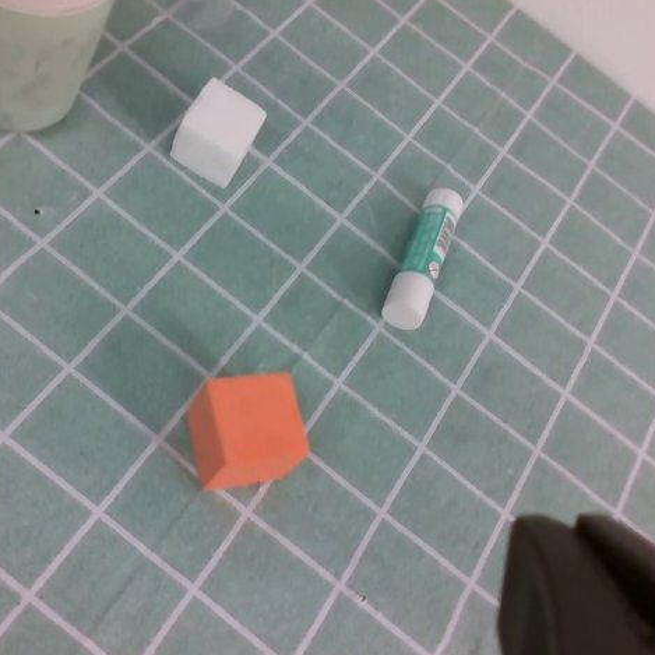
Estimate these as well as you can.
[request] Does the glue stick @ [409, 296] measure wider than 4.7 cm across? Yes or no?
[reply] no
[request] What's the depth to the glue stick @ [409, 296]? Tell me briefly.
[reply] The glue stick @ [409, 296] sits 16.2 in from the camera.
